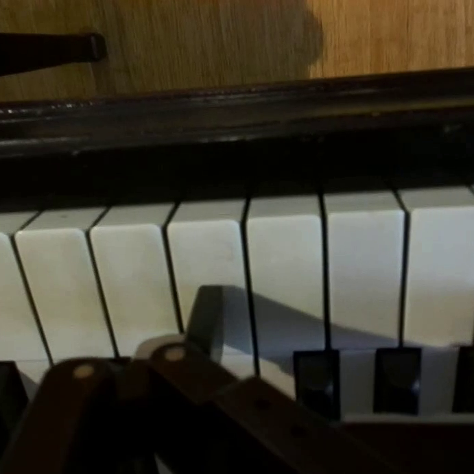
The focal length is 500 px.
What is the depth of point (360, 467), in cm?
7.3
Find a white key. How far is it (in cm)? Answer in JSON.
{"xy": [127, 230], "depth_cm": 15.0}
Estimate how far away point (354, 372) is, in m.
0.168
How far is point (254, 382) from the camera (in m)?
0.096
